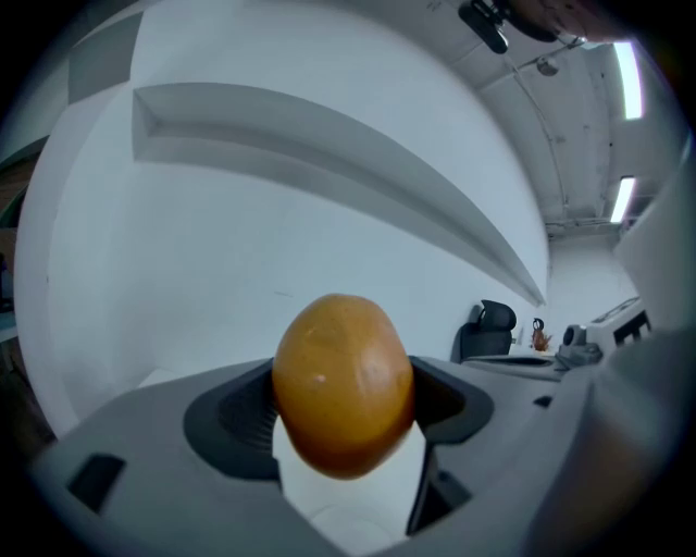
Operator: How far off is the surface at (x=434, y=194) from whoever took this picture?
Robot: approx. 520 millimetres
Operator: Is the surface at (x=349, y=197) more remote from the camera than the surface at (x=261, y=332)?
Robot: yes
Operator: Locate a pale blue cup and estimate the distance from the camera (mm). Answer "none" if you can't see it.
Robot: none
Operator: Give the pixel coordinates of the orange food. Answer "none" if you can't see it.
Robot: (x=342, y=384)
